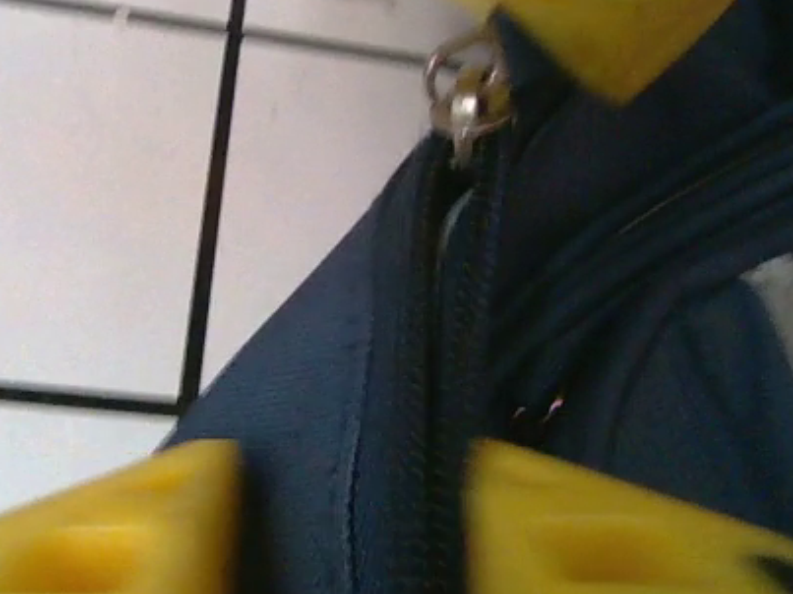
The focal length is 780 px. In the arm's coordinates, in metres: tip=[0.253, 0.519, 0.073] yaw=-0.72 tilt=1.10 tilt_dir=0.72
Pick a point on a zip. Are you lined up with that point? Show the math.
Zip: at (449, 364)
Going straight down, the gripper lands at: (337, 481)
Offset right in the picture: about 0.011 m
Offset up in the picture: about 0.011 m
Picture right, in the arm's axes = (cos(yaw), sin(yaw)) = (cos(-0.72), sin(-0.72)) = (0.752, -0.659)
Picture up, in the arm's axes = (-sin(yaw), cos(yaw)) = (0.659, 0.752)
Move = offset right * picture right + offset up * picture up = 0.011 * (0.752, -0.659) + 0.011 * (0.659, 0.752) = (0.016, 0.001) m
Goal = tip + move = (0.253, 0.519) + (0.016, 0.001) = (0.269, 0.520) m
Length of the move = sqrt(0.016^2 + 0.001^2) = 0.016 m
Lined up (within 0.02 m)? 0.016 < 0.02, so yes
